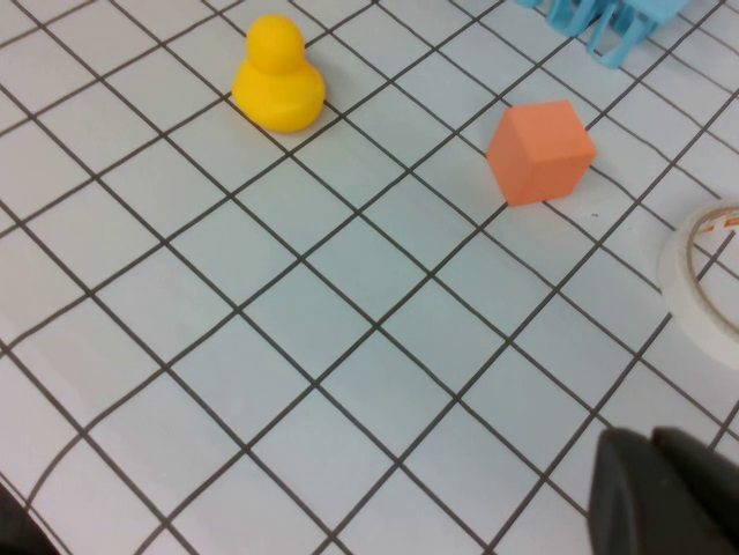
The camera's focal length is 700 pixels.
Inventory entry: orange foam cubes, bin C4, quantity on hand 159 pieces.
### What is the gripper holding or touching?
Nothing that can be seen

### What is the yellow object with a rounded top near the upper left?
It looks like a toy duck, seen from behind.

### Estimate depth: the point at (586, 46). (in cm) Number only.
45.0

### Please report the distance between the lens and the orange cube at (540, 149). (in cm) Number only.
34.7

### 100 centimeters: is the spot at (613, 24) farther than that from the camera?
no

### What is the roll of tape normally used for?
It is used for sticking, sealing or masking things.

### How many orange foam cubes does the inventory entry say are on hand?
159 pieces

